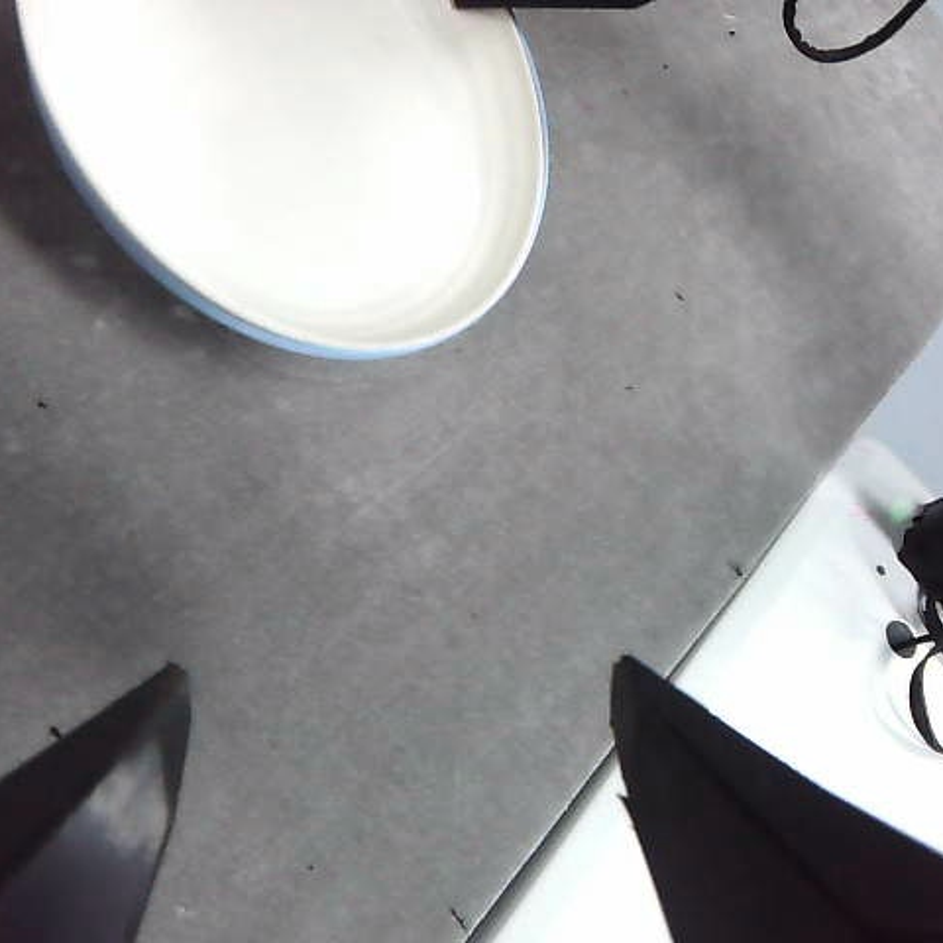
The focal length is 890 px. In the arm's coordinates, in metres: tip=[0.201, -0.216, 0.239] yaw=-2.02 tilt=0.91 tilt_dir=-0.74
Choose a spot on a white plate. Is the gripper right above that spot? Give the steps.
White plate: pixel (321, 167)
Going straight down, the gripper lands at: (189, 853)
Gap right in the picture: about 0.016 m
Gap up in the picture: about 0.257 m
Picture right, in the arm's axes = (cos(yaw), sin(yaw)) = (cos(-2.02), sin(-2.02)) = (-0.434, -0.901)
Picture up, in the arm's axes = (-sin(yaw), cos(yaw)) = (0.901, -0.434)
Move = gap right * picture right + gap up * picture up = 0.016 * (-0.434, -0.901) + 0.257 * (0.901, -0.434) = (0.225, -0.126) m
Goal = tip + move = (0.201, -0.216) + (0.225, -0.126) = (0.426, -0.342) m
Distance to move = sqrt(0.225^2 + (-0.126)^2) = 0.258 m
Lined up (within 0.02 m)? 0.258 >= 0.02, so no
